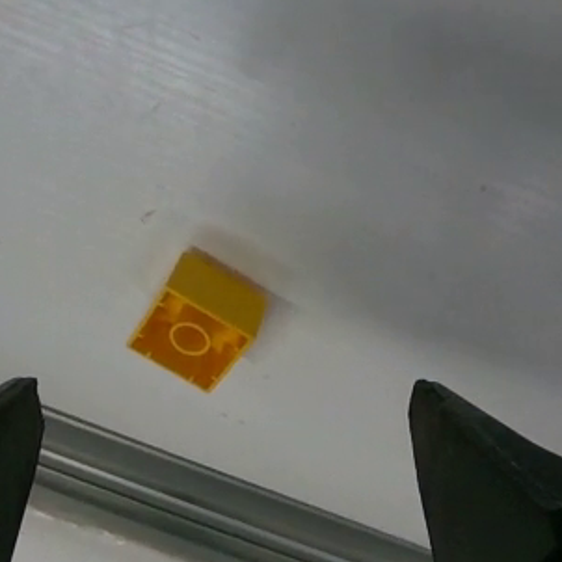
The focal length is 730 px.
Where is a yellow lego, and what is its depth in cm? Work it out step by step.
Pixel: (203, 321)
Opposite edges: (172, 371), (233, 272)
Size in the image = sqrt((233 - 172)^2 + (371 - 272)^2) = 116 px
Real size ≈ 3.7 cm
Depth = focal length * real size / size in the image = 730 * 3.7 / 116 = 23.3 cm
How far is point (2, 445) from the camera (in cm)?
12.8
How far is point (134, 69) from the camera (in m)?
0.199
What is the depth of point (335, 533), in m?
0.309
